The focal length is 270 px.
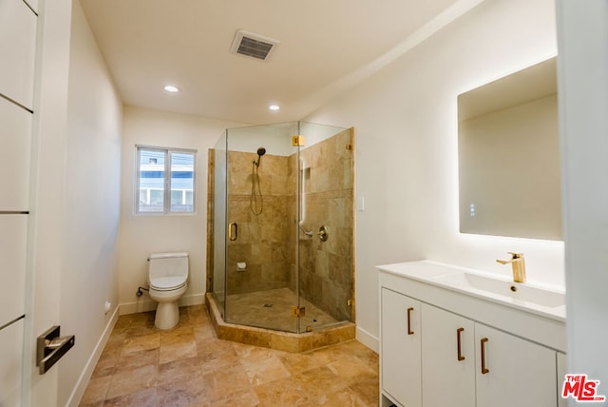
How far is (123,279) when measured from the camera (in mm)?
3295

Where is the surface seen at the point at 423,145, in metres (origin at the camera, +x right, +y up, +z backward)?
(0.89, 0.44, -2.00)

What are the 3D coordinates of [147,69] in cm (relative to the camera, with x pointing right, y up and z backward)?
(-147, 126, -250)

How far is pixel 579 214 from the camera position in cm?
37

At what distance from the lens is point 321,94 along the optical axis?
3035 mm

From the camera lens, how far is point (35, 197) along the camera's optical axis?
1.94ft

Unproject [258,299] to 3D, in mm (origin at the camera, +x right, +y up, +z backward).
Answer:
(-573, -1212, -3377)

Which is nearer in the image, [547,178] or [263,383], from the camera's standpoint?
[547,178]

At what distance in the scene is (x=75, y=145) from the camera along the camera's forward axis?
1.66 meters

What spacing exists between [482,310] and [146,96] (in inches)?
144

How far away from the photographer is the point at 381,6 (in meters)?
1.70

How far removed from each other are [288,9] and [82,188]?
72.0 inches

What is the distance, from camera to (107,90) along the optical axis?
8.07ft

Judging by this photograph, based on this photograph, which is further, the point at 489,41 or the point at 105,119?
the point at 105,119

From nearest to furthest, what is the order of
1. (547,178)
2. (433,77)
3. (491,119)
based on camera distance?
(547,178)
(491,119)
(433,77)

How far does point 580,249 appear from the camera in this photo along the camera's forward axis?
37cm

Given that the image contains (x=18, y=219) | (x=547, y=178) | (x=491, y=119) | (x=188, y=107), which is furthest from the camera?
(x=188, y=107)

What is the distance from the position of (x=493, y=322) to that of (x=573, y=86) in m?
1.12

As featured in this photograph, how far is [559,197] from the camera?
130cm

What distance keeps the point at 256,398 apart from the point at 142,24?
2.73 metres

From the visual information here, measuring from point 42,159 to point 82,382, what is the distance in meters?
2.04

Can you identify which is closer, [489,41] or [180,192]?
[489,41]

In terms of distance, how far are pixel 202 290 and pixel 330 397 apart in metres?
2.48
